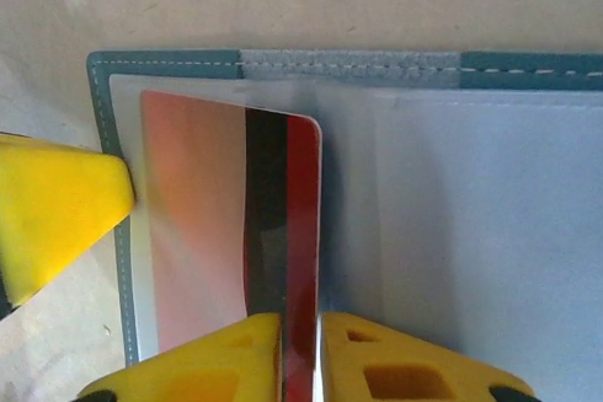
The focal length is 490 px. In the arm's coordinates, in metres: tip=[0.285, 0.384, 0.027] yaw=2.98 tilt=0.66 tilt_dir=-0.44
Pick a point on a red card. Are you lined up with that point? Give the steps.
Red card: at (211, 219)
Going straight down, the gripper lands at: (299, 340)
Offset right in the image: about -0.030 m
Offset up in the image: about 0.015 m
Image right, in the arm's axes = (cos(yaw), sin(yaw)) = (cos(2.98), sin(2.98)) = (-0.987, 0.161)
Image up, in the arm's axes = (-sin(yaw), cos(yaw)) = (-0.161, -0.987)
Move = offset right * image right + offset up * image up = -0.030 * (-0.987, 0.161) + 0.015 * (-0.161, -0.987) = (0.027, -0.020) m
New position = tip + move = (0.285, 0.384) + (0.027, -0.020) = (0.312, 0.364) m
Distance to move = sqrt(0.027^2 + (-0.020)^2) = 0.034 m
Lined up (within 0.02 m)? 0.034 >= 0.02, so no
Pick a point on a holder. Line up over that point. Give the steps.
Holder: at (567, 67)
Going straight down, the gripper lands at: (299, 340)
Offset right in the image: about 0.038 m
Offset up in the image: about 0.053 m
Image right, in the arm's axes = (cos(yaw), sin(yaw)) = (cos(2.98), sin(2.98)) = (-0.987, 0.161)
Image up, in the arm's axes = (-sin(yaw), cos(yaw)) = (-0.161, -0.987)
Move = offset right * image right + offset up * image up = 0.038 * (-0.987, 0.161) + 0.053 * (-0.161, -0.987) = (-0.046, -0.046) m
New position = tip + move = (0.285, 0.384) + (-0.046, -0.046) = (0.239, 0.338) m
Distance to move = sqrt((-0.046)^2 + (-0.046)^2) = 0.065 m
Lined up to begin with (within 0.02 m)? 0.065 >= 0.02, so no
